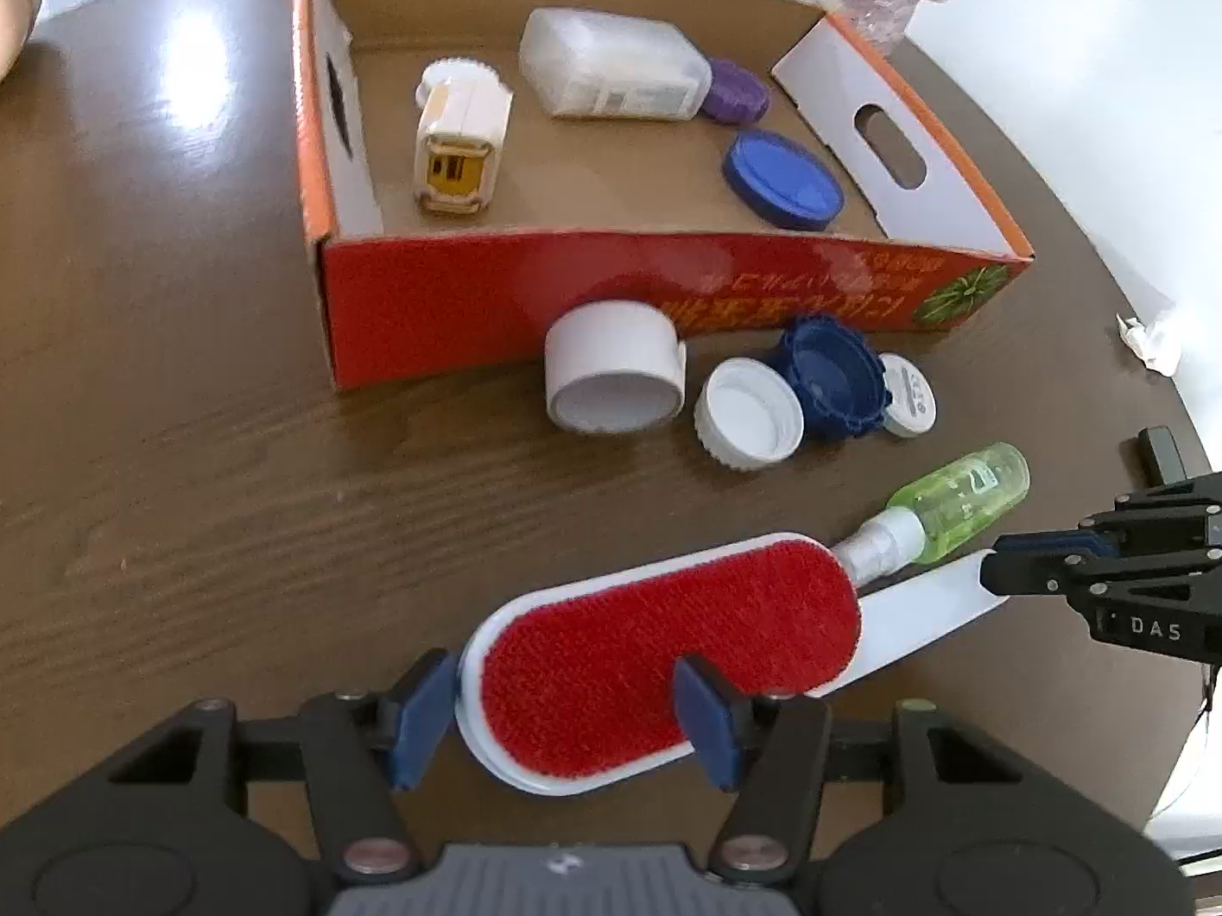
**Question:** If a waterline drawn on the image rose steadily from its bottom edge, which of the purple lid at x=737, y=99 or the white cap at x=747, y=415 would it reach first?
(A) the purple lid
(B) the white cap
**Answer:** B

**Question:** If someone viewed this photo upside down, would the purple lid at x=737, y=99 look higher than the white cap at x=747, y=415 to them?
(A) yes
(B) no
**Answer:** B

